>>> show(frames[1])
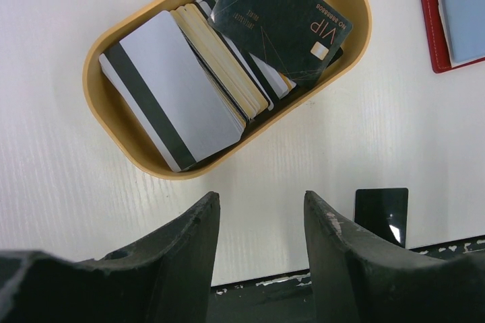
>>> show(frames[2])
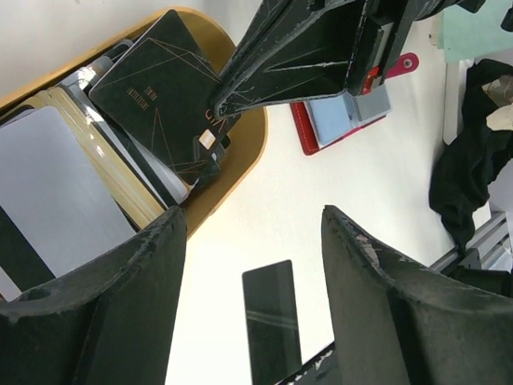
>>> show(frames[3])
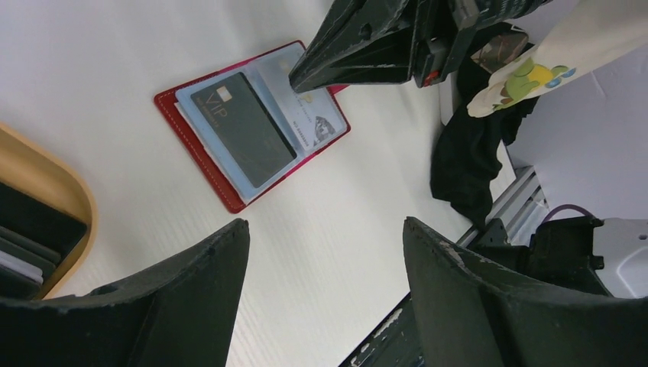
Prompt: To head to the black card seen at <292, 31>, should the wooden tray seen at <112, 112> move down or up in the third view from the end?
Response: up

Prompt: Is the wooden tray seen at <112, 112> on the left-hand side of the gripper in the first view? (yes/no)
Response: yes

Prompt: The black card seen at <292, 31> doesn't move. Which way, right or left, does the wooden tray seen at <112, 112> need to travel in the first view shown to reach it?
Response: right

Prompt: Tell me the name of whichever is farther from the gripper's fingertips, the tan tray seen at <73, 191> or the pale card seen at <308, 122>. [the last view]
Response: the pale card

